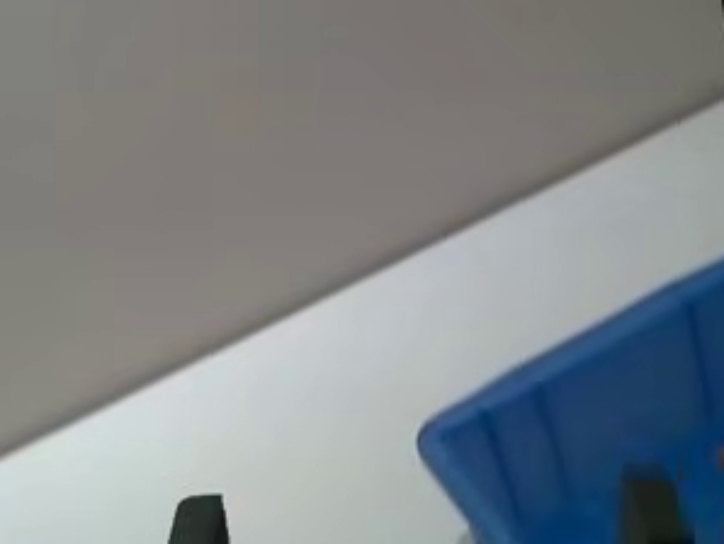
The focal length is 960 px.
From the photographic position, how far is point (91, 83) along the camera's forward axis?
50.8 cm

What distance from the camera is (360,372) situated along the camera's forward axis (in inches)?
20.80

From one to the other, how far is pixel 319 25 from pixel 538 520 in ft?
0.980

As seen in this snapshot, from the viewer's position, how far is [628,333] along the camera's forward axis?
377mm

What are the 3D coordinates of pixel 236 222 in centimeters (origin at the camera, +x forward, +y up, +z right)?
(57.1, 3.0, -7.4)

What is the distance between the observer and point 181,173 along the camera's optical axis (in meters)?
0.546

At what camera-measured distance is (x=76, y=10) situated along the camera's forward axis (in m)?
0.491

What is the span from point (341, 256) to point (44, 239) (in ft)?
0.587

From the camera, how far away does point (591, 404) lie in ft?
1.257

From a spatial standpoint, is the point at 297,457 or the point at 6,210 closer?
the point at 297,457

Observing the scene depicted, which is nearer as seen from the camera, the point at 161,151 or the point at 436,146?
the point at 161,151

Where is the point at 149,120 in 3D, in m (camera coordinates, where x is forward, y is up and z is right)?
(0.527, 0.085, -0.118)

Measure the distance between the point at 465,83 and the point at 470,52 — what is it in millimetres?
20

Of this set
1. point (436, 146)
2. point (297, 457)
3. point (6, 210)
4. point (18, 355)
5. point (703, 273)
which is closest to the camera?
point (703, 273)

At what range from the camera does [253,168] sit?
22.09 inches

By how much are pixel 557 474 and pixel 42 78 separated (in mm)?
325

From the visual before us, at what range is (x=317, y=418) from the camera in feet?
1.667

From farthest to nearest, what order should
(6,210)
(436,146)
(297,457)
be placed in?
(436,146)
(6,210)
(297,457)

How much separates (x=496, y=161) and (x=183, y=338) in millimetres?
228

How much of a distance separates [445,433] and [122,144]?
0.267 metres

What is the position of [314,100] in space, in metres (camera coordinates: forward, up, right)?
(0.559, 0.101, -0.028)

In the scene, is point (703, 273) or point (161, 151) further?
point (161, 151)

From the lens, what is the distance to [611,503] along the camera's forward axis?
1.299ft
